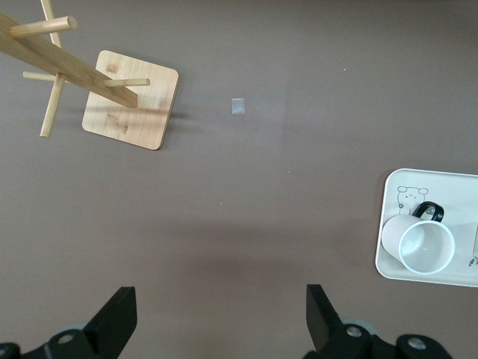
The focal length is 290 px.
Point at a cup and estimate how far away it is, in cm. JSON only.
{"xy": [422, 243], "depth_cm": 55.3}
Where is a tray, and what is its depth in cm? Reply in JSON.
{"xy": [408, 187], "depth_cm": 56.7}
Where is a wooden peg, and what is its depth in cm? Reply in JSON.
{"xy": [58, 84], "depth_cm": 34.4}
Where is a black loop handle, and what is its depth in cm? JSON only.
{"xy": [427, 205], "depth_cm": 53.2}
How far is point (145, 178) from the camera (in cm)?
58.1
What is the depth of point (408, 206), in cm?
56.9
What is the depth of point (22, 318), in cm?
60.7
